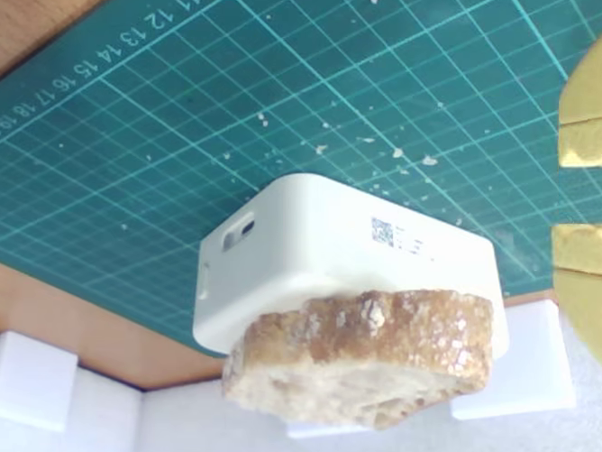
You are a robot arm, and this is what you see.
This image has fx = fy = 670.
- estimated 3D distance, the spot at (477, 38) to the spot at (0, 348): 0.477m.
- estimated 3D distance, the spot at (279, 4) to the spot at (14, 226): 0.242m.
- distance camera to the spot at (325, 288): 0.324m.
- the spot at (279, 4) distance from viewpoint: 0.257m.
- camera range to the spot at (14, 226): 0.403m.
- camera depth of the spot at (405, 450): 0.506m.
